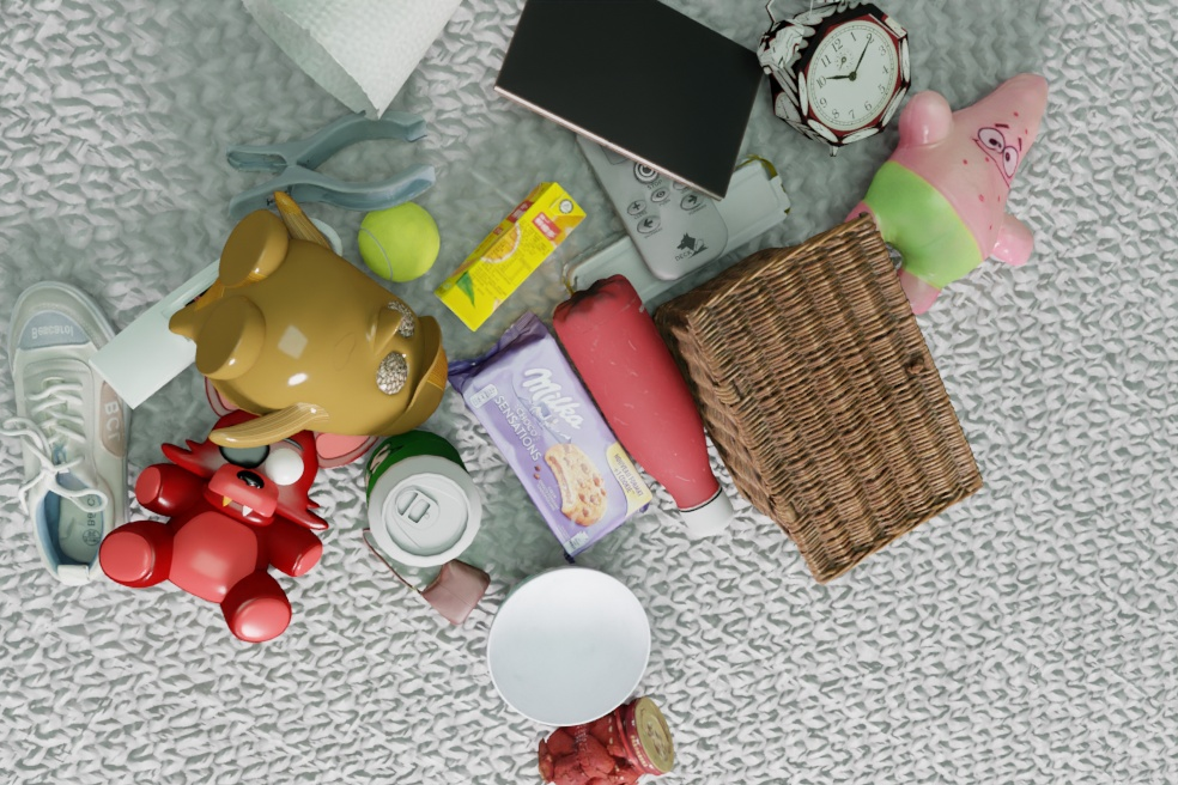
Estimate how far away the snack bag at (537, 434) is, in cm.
95.1
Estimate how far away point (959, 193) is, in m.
0.910
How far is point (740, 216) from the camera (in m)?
0.934
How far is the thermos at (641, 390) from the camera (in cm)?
92.7
